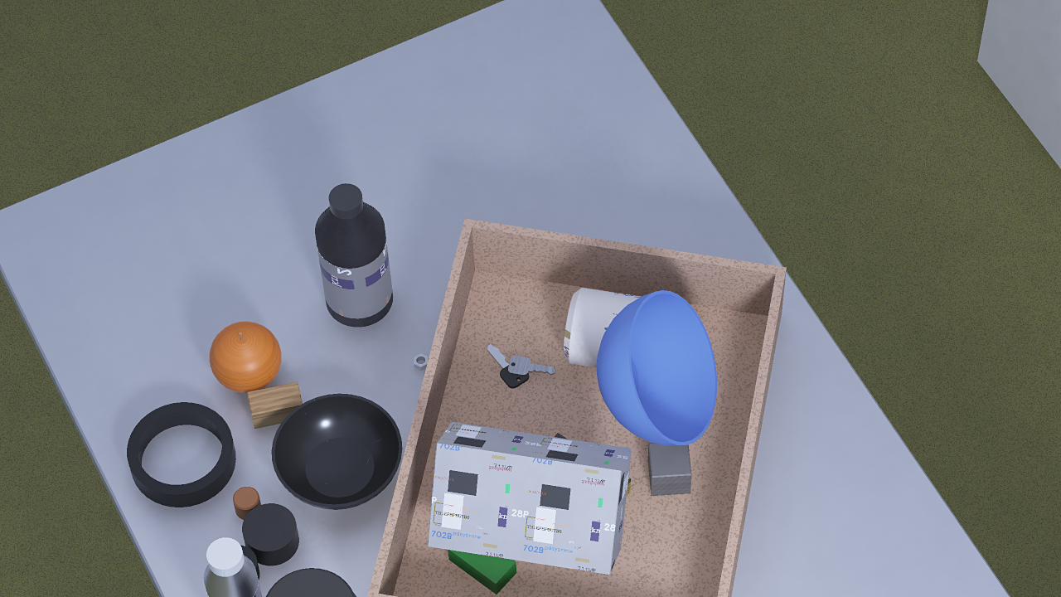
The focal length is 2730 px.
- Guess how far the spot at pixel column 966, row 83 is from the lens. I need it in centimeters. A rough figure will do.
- 383 centimeters.
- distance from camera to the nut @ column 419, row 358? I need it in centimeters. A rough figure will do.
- About 252 centimeters from the camera.
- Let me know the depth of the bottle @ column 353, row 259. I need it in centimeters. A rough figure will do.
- Depth: 245 centimeters.
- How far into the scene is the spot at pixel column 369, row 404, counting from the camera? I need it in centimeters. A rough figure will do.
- Estimated at 246 centimeters.
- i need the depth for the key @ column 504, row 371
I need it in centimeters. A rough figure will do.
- Close to 251 centimeters.
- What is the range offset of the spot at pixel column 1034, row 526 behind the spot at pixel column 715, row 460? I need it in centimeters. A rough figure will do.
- 99 centimeters.
